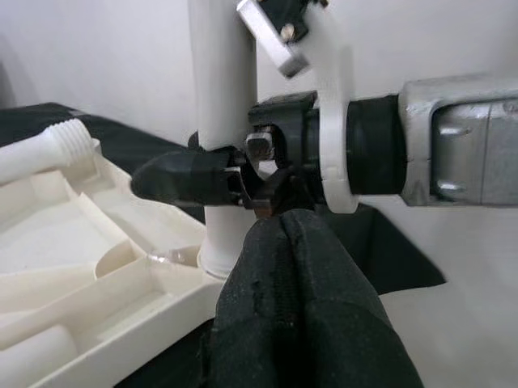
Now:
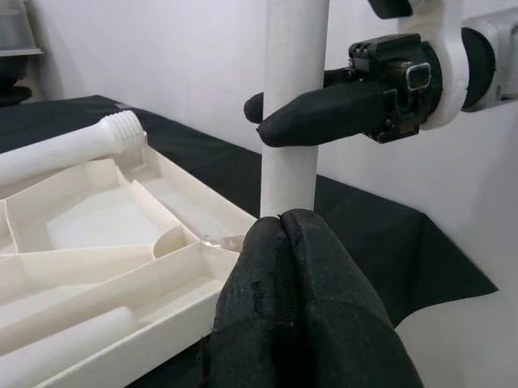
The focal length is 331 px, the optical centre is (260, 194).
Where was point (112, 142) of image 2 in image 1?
[59, 154]
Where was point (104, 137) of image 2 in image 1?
[49, 149]
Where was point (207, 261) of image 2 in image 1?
[155, 276]
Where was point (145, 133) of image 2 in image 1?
[97, 142]
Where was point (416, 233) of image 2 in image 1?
[370, 231]
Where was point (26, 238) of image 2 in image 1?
out of view
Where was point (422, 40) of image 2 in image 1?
moved
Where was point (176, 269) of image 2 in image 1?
[120, 287]
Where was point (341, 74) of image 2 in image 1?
moved
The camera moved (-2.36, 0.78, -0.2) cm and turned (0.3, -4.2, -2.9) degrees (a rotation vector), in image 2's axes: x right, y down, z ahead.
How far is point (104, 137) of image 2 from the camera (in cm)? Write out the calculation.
Match in image 1: (49, 149)
Lens distortion: small
Corrected for the turn = (49, 149) rotated by (-0.3, 4.2, 2.9) degrees = (84, 143)
Parallax in x = 84 - 104 = -20 px
Pixels from centre = 84 - 260 = -176 px
Depth = (focal length × move right - pixels from centre × move ahead) / parallax = (331 × (-2.36) - (-176) × (-0.2)) / (-20) = (-781.16 - 35.2) / (-20) = -816.36 / (-20) = 40.8 cm
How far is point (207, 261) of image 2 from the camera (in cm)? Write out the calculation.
Match in image 1: (155, 276)
Lens distortion: small
Corrected for the turn = (155, 276) rotated by (-0.3, 4.2, 2.9) degrees = (177, 271)
Parallax in x = 177 - 207 = -30 px
Pixels from centre = 177 - 260 = -83 px
Depth = (focal length × move right - pixels from centre × move ahead) / parallax = (331 × (-2.36) - (-83) × (-0.2)) / (-30) = (-781.16 - 16.6) / (-30) = -797.76 / (-30) = 26.6 cm
